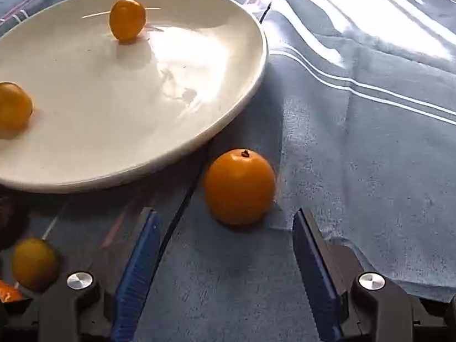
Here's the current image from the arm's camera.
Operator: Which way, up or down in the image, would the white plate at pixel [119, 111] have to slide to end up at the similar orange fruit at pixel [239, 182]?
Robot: down
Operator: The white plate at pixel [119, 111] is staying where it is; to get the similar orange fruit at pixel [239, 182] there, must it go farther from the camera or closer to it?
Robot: farther
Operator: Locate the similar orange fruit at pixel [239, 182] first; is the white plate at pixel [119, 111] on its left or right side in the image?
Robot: left
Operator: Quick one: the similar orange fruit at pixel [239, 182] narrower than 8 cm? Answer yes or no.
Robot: yes
